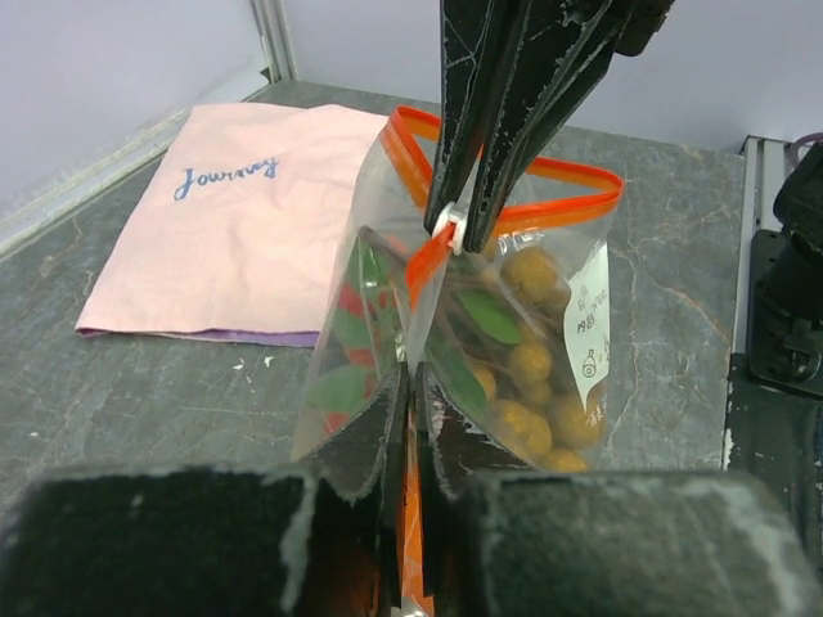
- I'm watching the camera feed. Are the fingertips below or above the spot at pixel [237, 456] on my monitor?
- above
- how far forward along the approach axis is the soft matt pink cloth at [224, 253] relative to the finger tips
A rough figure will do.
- 0.28 metres
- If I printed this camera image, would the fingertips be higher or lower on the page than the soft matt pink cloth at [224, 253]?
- lower
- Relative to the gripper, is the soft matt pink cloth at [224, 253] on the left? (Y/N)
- Y
